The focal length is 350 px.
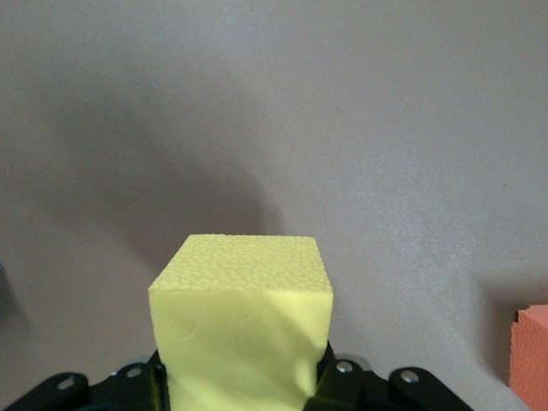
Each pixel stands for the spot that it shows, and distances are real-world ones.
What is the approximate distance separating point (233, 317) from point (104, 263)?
0.510 feet

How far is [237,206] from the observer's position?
22.3 centimetres

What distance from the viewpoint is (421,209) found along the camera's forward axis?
220 mm

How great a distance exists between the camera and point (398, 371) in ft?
0.367

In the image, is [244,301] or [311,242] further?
[311,242]

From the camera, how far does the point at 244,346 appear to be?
0.378 feet

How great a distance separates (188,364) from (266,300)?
36 mm

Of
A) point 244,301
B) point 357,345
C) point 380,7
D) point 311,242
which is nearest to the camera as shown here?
point 244,301

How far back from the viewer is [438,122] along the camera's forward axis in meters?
0.212

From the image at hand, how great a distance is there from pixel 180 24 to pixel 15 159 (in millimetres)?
137

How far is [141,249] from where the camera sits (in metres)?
0.229

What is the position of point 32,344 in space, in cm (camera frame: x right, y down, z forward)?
(-16.9, 9.7, 24.2)

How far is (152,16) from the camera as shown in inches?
8.19

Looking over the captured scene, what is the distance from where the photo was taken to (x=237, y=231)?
8.88 inches

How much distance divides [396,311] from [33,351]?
25.1 centimetres

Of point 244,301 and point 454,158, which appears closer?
point 244,301

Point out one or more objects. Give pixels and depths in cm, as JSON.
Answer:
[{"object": "yellow cube", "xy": [242, 323], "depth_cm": 11.3}]

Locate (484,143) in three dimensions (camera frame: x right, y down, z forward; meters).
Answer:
(0.128, -0.038, 0.213)
